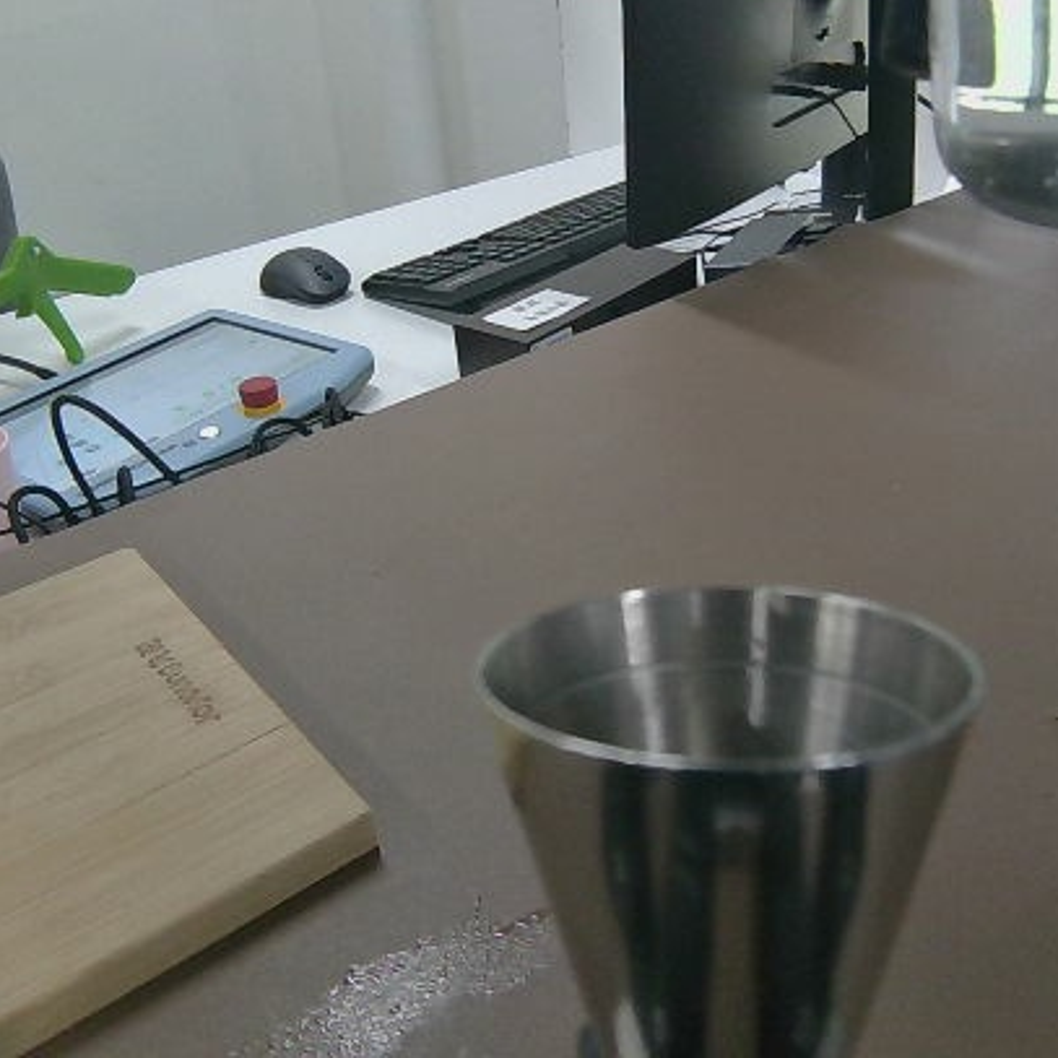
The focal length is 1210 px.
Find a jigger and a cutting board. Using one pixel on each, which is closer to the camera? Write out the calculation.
Jigger: at (726, 874), depth ≈ 14.1 cm
Cutting board: at (50, 786), depth ≈ 43.9 cm
Comparison: 14.1 < 43.9
Answer: jigger
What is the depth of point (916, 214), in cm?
104.2
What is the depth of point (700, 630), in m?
0.200
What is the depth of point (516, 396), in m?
0.756
